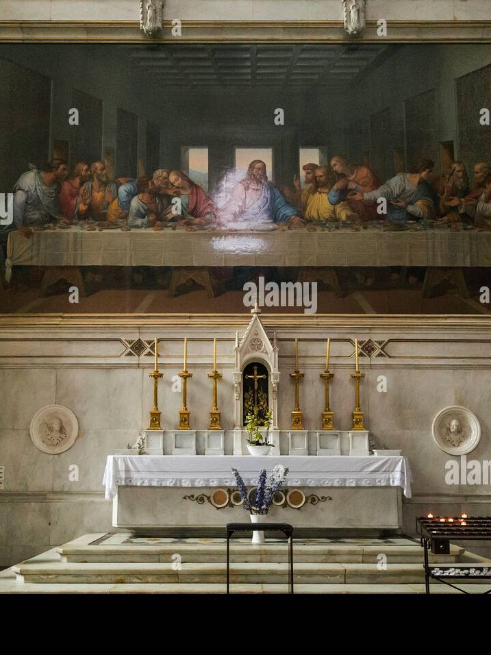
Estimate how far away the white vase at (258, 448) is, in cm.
1135.9
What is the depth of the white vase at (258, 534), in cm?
1028.1
